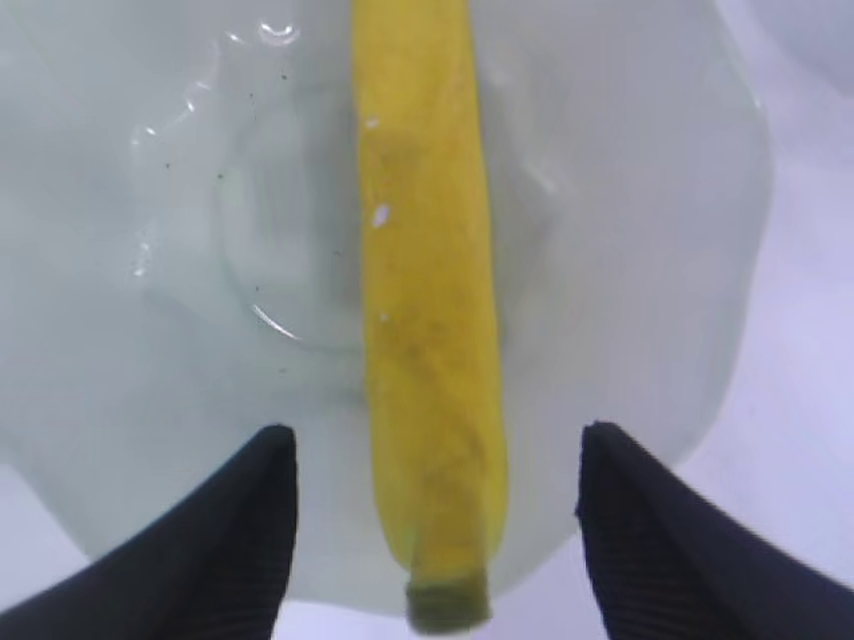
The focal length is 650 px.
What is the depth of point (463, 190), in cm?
18.2
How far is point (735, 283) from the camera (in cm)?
23.1
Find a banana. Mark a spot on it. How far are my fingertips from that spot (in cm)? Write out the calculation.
Where the fingertips would meet: pixel (440, 470), depth ≈ 12.0 cm
Banana: pixel (431, 323), depth ≈ 17.3 cm
Ahead = object depth − fingertip depth = 17.3 − 12.0 = 5.3 cm
Right of the fingertips ≈ -0.1 cm
Down from the fingertips ≈ -2.5 cm
Total distance = √(ahead² + right² + down²) = √(5.3² + (-0.1)² + (-2.5)²) = 5.9 cm
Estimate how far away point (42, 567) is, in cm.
19.9
